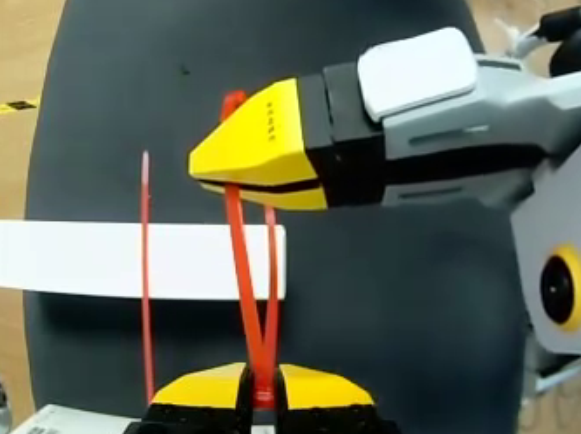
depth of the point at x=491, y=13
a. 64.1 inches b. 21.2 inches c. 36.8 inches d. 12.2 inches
a. 64.1 inches
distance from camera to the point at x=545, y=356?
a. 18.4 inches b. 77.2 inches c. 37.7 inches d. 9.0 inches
c. 37.7 inches
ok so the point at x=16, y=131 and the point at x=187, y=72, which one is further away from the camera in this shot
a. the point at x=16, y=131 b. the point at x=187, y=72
a. the point at x=16, y=131
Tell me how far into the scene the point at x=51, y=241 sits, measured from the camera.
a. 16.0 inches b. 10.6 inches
b. 10.6 inches
